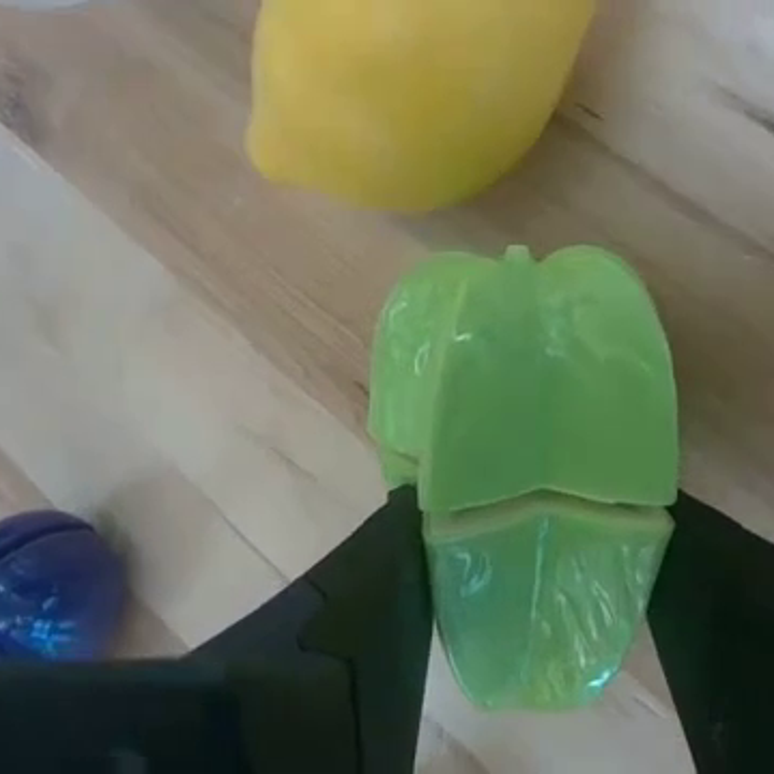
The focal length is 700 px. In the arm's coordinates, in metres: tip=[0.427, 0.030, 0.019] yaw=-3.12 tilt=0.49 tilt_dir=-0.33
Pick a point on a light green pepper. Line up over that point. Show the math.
Light green pepper: pixel (527, 431)
Going straight down, the gripper lands at: (538, 508)
Error right in the picture: about 0.005 m
Error up in the picture: about 0.017 m
Picture right, in the arm's axes = (cos(yaw), sin(yaw)) = (cos(-3.12), sin(-3.12)) = (-1.000, -0.022)
Picture up, in the arm's axes = (-sin(yaw), cos(yaw)) = (0.022, -1.000)
Move = error right * picture right + error up * picture up = 0.005 * (-1.000, -0.022) + 0.017 * (0.022, -1.000) = (-0.005, -0.017) m
New position = tip + move = (0.427, 0.030) + (-0.005, -0.017) = (0.422, 0.013) m
Distance to move = sqrt((-0.005)^2 + (-0.017)^2) = 0.018 m
Lined up before the move (within 0.02 m)? 0.018 < 0.02, so yes
